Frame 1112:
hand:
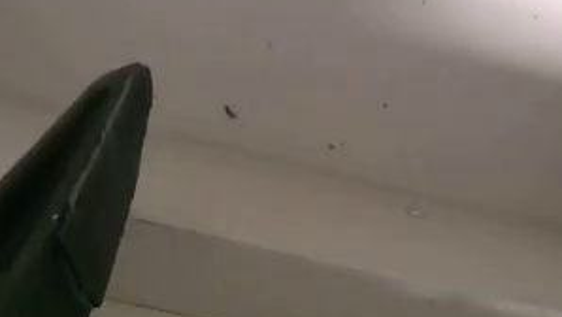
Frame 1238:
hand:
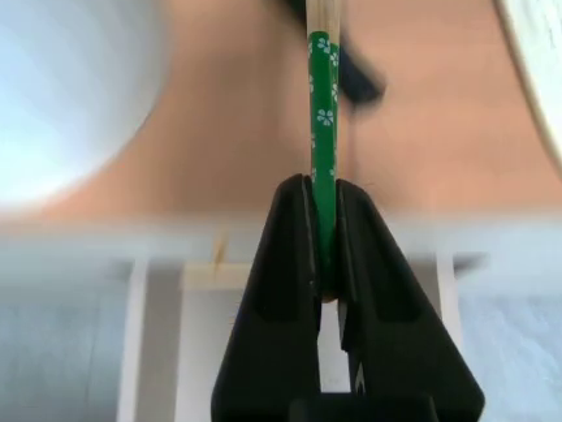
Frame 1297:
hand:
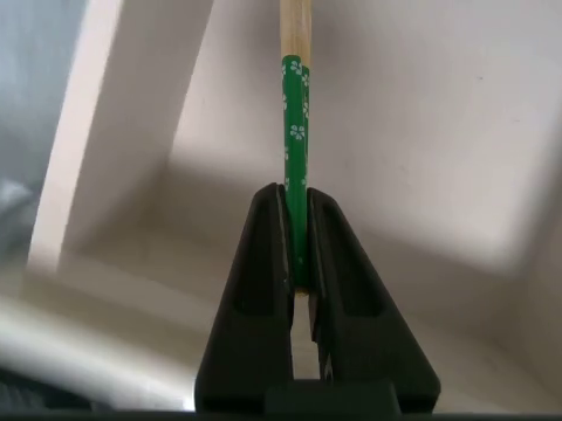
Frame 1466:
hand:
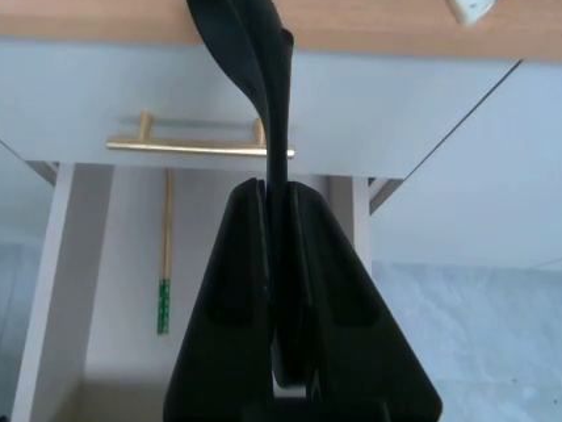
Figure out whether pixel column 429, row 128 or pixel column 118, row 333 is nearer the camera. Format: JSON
{"answer": "pixel column 429, row 128"}
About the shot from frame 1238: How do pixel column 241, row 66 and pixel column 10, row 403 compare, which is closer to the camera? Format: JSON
{"answer": "pixel column 241, row 66"}
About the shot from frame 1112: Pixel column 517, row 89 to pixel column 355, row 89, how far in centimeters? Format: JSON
{"answer_cm": 7.5}
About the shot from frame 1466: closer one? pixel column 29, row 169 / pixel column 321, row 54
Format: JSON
{"answer": "pixel column 321, row 54"}
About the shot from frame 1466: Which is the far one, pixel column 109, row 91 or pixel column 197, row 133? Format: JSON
{"answer": "pixel column 197, row 133"}
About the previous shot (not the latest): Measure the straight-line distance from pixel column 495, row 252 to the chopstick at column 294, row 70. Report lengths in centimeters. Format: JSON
{"answer_cm": 29.2}
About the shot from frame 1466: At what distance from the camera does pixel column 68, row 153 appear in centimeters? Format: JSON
{"answer_cm": 40.6}
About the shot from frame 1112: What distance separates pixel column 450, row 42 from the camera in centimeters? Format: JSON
{"answer_cm": 26.9}
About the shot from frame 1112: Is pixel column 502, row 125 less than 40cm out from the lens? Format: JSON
{"answer": true}
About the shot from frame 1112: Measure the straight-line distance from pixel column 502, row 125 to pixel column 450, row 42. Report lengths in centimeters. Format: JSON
{"answer_cm": 4.6}
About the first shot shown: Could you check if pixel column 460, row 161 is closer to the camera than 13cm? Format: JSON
{"answer": false}
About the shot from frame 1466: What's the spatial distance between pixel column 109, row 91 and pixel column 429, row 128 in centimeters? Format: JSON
{"answer_cm": 26.2}
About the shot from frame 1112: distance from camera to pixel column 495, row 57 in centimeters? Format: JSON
{"answer_cm": 27.0}
